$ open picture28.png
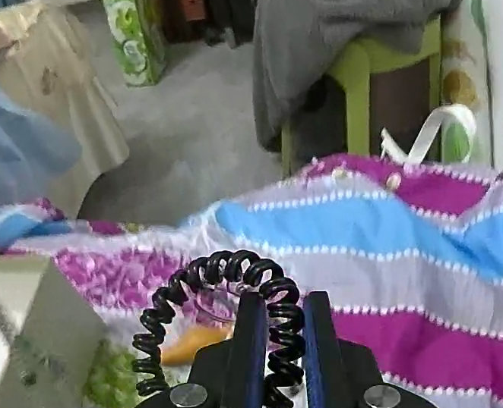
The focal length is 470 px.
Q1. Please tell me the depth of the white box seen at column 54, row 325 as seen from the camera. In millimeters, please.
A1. Close to 333 millimetres.

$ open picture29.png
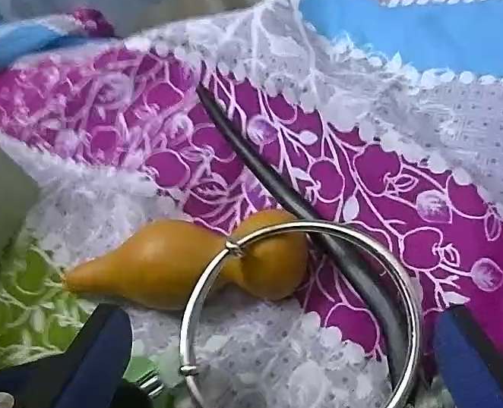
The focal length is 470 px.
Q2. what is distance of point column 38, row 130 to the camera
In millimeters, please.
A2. 229 millimetres or so.

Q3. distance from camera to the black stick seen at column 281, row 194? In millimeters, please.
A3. It's roughly 160 millimetres from the lens.

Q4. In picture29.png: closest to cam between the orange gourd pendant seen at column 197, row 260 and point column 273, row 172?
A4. The orange gourd pendant seen at column 197, row 260, it seems.

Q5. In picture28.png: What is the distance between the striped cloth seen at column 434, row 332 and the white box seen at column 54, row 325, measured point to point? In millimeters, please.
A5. Somewhere around 308 millimetres.

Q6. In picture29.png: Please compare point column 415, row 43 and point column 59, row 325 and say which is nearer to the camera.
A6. I'd say point column 59, row 325.

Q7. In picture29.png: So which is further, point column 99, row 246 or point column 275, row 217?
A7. That's point column 99, row 246.

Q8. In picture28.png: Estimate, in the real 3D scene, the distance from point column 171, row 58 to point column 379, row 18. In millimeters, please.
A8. ~1225 millimetres

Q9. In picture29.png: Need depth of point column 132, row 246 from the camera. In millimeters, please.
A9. Around 150 millimetres.

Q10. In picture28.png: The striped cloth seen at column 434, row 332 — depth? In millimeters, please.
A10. 363 millimetres, roughly.

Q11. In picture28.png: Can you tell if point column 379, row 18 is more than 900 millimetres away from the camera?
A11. No.

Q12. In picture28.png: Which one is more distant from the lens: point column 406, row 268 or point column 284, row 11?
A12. The more distant is point column 284, row 11.

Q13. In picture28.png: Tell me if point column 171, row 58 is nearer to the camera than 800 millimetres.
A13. No.

